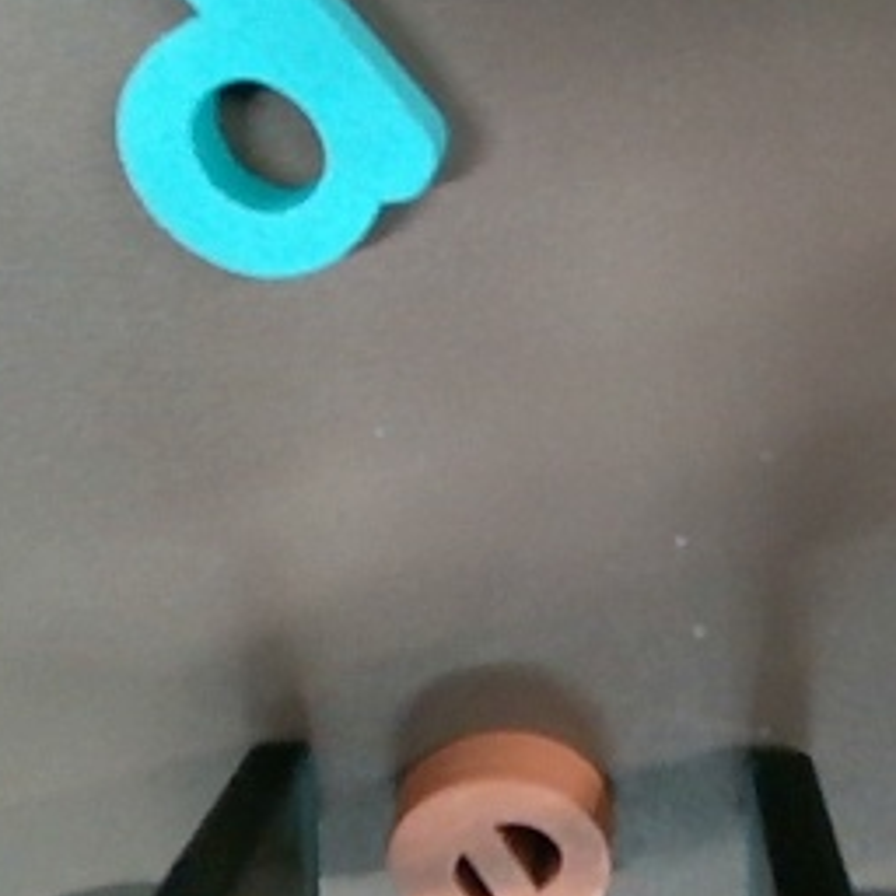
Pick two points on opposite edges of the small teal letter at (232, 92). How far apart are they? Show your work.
Actual size ≈ 2.5 cm
Endpoints: (130, 179), (342, 1)
Size in the image = sqrt((342 - 130)^2 + (179 - 1)^2) = 277 px
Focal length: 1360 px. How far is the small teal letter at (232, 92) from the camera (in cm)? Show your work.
Distance from the camera = focal length * actual size / size in the image = 1360 * 2.5 / 277 = 12.3 cm
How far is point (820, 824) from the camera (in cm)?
13.7
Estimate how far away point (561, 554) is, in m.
0.143
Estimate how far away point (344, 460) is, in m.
0.138
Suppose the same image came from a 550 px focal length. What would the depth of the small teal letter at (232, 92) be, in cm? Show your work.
Distance from the camera = focal length * actual size / size in the image = 550 * 2.5 / 277 = 5.0 cm
